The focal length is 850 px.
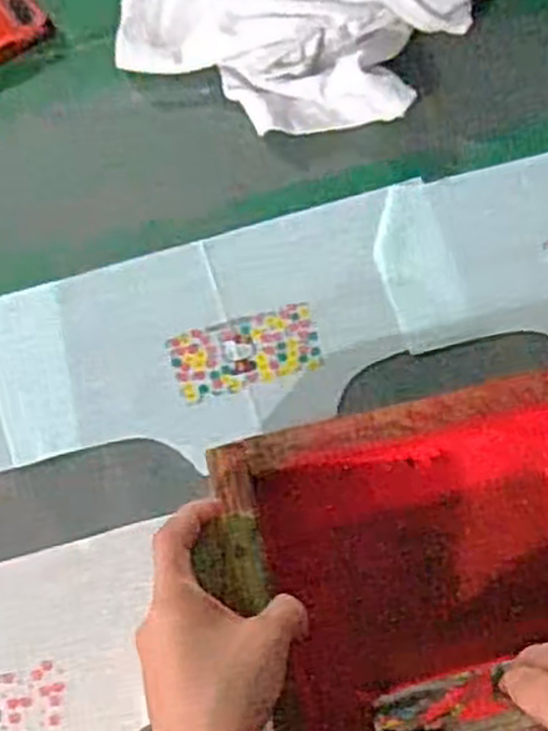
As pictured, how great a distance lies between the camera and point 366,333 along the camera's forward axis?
23.34 inches

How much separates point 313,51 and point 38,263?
0.27 meters

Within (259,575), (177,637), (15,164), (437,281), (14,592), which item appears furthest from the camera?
(15,164)

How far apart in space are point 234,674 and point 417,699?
11.4cm

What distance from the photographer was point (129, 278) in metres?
0.63

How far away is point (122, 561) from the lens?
0.55 metres

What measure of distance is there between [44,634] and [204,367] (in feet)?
0.66

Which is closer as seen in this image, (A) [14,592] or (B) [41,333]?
(A) [14,592]

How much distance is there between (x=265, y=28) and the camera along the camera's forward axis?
66.3 centimetres

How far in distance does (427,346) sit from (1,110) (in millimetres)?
371

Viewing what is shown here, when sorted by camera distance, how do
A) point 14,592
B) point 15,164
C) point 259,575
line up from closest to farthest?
point 259,575 < point 14,592 < point 15,164

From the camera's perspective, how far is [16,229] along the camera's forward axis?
2.354ft

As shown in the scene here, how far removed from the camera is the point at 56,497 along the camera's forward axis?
57.7 centimetres

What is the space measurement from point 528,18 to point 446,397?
13.62 inches

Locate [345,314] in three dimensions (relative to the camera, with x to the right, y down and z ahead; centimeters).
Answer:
(5.0, -3.3, 60.0)

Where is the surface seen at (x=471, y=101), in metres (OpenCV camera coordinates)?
(0.152, -0.196, 0.678)

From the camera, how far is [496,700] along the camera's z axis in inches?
15.74

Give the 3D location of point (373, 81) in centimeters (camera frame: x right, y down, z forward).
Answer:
(7.3, -19.5, 63.9)

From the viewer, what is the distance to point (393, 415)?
1.641ft

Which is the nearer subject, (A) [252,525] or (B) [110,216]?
(A) [252,525]

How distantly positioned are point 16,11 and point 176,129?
0.449 ft

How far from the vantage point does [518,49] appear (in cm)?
68.1
